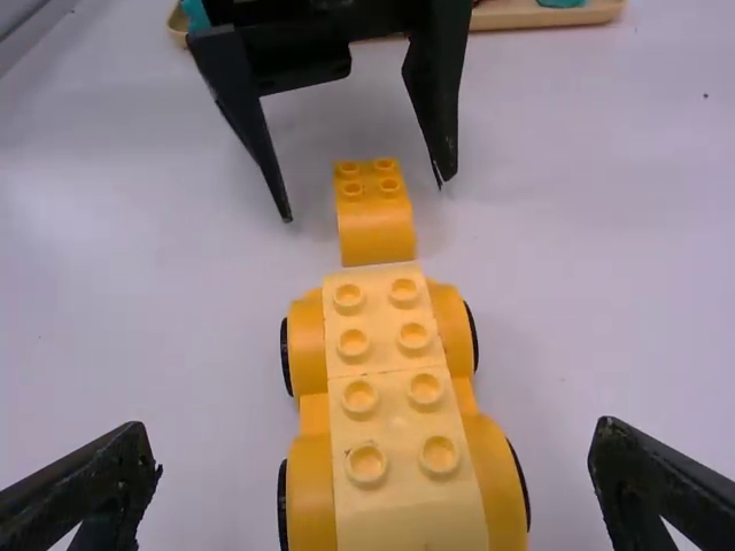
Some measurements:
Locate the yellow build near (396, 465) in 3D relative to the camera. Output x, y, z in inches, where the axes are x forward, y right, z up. (4.0, 0.2, -1.6)
